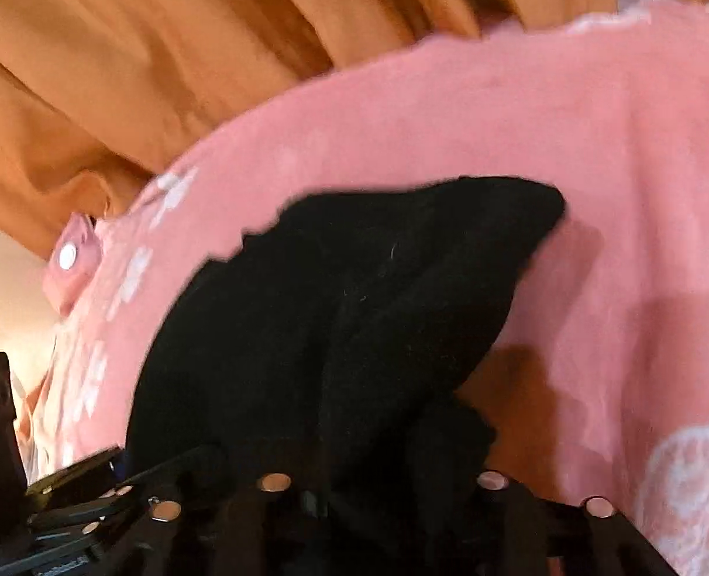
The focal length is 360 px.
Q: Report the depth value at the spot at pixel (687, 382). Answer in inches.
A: 3.4 in
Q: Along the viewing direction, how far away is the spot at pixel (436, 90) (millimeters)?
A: 245 mm
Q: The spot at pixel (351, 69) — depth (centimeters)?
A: 33.9 cm
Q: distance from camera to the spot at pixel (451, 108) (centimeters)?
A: 22.6 cm
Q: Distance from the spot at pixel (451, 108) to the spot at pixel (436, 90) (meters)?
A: 0.034 m
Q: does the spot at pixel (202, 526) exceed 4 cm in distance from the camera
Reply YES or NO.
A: YES
